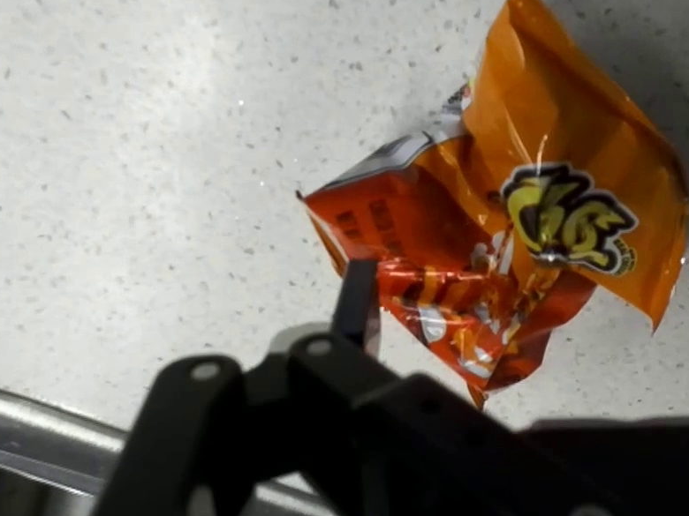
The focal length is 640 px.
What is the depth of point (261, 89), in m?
0.212
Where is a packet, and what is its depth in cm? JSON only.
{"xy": [514, 209], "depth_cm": 17.2}
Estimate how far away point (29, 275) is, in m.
0.246
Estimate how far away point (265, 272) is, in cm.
24.1
